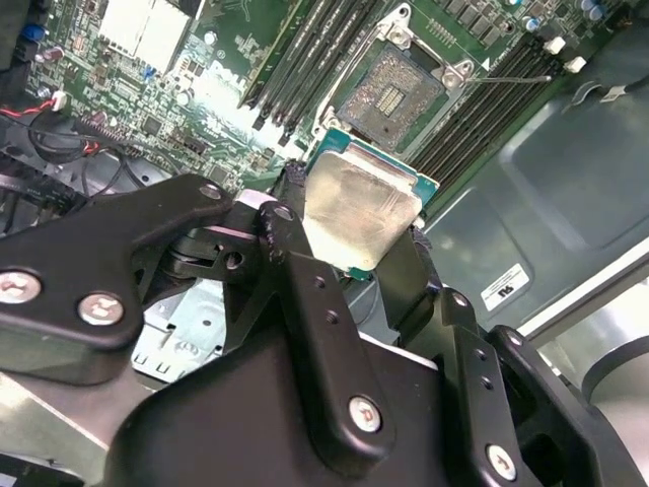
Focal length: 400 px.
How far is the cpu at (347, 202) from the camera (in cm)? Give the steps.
Real size ~ 4.1 cm
Endpoints: (306, 179), (401, 233)
Size in the image = sqrt((401 - 306)**2 + (233 - 179)**2) = 109 px
Distance from the camera = focal length * real size / size in the image = 400 * 4.1 / 109 = 15.0 cm
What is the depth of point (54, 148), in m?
0.289
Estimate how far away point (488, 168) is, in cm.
30.3
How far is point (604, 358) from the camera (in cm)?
32.6
